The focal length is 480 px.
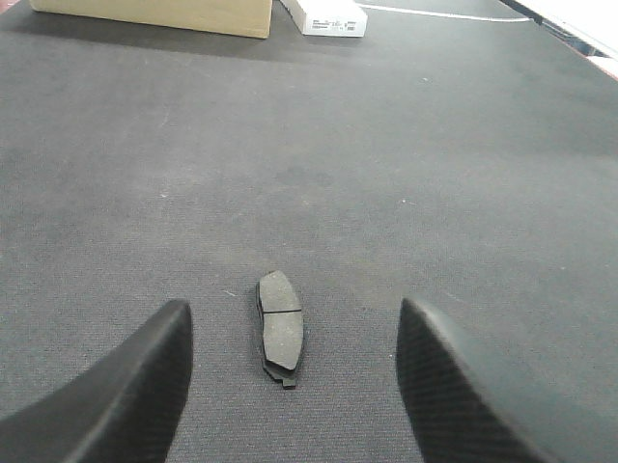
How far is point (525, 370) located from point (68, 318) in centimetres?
37.6

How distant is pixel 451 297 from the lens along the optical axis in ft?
1.49

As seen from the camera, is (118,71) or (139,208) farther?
(118,71)

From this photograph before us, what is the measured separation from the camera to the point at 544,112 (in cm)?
85.0

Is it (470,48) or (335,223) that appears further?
(470,48)

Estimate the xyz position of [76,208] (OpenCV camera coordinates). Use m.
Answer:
(-0.225, -0.002, 0.490)

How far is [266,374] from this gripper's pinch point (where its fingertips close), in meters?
0.27

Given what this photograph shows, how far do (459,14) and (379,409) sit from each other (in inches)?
49.34

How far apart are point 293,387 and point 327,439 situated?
4.4 centimetres

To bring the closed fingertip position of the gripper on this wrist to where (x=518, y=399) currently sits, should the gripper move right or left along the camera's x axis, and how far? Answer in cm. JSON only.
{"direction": "right", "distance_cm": 3.4}

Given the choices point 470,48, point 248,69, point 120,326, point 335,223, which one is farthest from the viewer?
point 470,48

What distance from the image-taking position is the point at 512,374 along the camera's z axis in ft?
0.28

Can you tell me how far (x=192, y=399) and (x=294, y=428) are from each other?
76mm

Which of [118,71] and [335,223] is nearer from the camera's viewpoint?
[335,223]

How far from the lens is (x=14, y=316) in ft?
1.25

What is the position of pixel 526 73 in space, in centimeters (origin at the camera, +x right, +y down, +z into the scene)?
(48.1, -28.7, 100.4)

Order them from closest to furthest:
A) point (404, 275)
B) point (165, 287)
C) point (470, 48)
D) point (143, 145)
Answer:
point (165, 287)
point (404, 275)
point (143, 145)
point (470, 48)

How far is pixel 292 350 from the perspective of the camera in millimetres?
370

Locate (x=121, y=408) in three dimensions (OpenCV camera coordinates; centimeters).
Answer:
(-2.6, 2.9, 7.1)

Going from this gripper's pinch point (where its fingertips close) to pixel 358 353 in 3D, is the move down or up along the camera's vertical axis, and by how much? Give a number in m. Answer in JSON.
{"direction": "down", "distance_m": 0.087}

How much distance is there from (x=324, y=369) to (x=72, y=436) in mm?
332

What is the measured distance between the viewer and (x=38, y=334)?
0.37 metres

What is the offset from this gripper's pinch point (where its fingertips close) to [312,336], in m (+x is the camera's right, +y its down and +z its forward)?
(0.013, 0.075, 0.279)

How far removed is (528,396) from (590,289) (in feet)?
1.61

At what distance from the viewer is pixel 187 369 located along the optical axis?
11.1 centimetres

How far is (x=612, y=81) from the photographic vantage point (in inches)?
40.42

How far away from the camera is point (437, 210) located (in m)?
0.57
